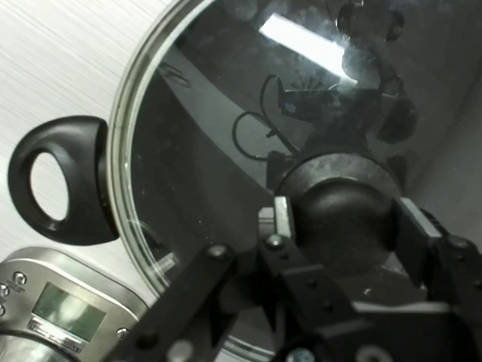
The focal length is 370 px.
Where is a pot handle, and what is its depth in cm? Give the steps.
Position in the image: (86, 189)
Endpoints: (53, 119), (66, 243)
Size in pixels = √((66 − 53)² + (243 − 119)²) = 125 px
Actual size ≈ 7.5 cm
Distance from the camera = focal length × actual size / size in pixels = 370 × 7.5 / 125 = 22.2 cm
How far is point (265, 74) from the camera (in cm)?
18.7
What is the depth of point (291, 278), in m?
0.10
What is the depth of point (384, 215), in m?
0.16
